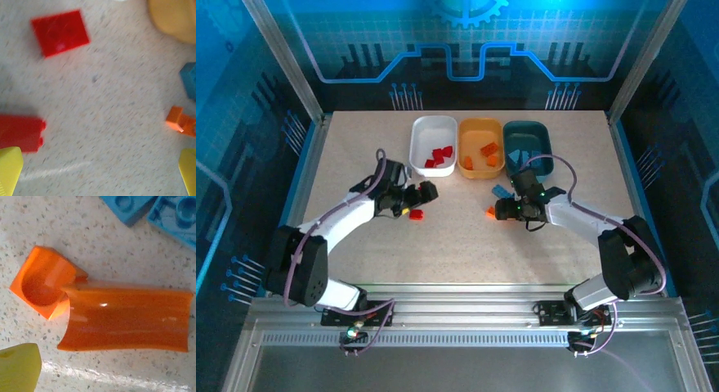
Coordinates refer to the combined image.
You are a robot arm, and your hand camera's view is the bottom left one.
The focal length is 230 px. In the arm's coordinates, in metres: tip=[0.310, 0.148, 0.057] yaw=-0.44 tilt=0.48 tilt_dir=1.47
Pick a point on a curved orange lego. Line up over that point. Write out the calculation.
Curved orange lego: pixel (124, 317)
Where the gripper would land: (138, 337)
Error right in the picture ≈ -0.008 m
Error up in the picture ≈ 0.010 m
Picture right, in the arm's axes = (cos(yaw), sin(yaw)) = (cos(-0.44), sin(-0.44)) = (0.905, -0.426)
Picture up, in the arm's axes = (-sin(yaw), cos(yaw)) = (0.426, 0.905)
Move = error right × picture right + error up × picture up = -0.008 × (0.905, -0.426) + 0.010 × (0.426, 0.905) = (-0.003, 0.012) m
Target = tip + move = (0.310, 0.148) + (-0.003, 0.012) = (0.307, 0.160) m
Length of the move = √((-0.003)² + 0.012²) = 0.012 m
Lined up before moving (within 0.02 m)? 0.012 < 0.02, so yes
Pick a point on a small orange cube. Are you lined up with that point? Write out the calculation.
Small orange cube: pixel (44, 281)
Where the gripper would land: (138, 337)
Error right in the picture ≈ -0.057 m
Error up in the picture ≈ 0.028 m
Picture right, in the arm's axes = (cos(yaw), sin(yaw)) = (cos(-0.44), sin(-0.44)) = (0.905, -0.426)
Picture up, in the arm's axes = (-sin(yaw), cos(yaw)) = (0.426, 0.905)
Move = error right × picture right + error up × picture up = -0.057 × (0.905, -0.426) + 0.028 × (0.426, 0.905) = (-0.040, 0.050) m
Target = tip + move = (0.310, 0.148) + (-0.040, 0.050) = (0.270, 0.198) m
Length of the move = √((-0.040)² + 0.050²) = 0.064 m
Lined up (within 0.02 m)? 0.064 ≥ 0.02, so no
